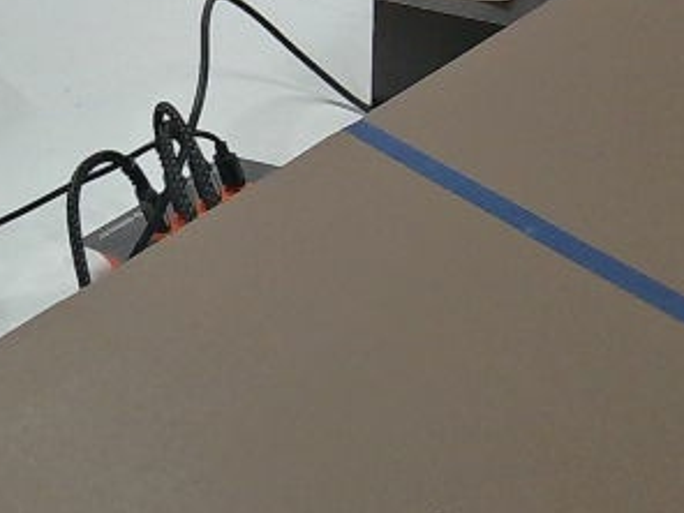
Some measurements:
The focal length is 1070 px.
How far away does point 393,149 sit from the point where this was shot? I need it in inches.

About 15.8 inches

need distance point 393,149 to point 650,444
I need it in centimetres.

About 14.8 centimetres

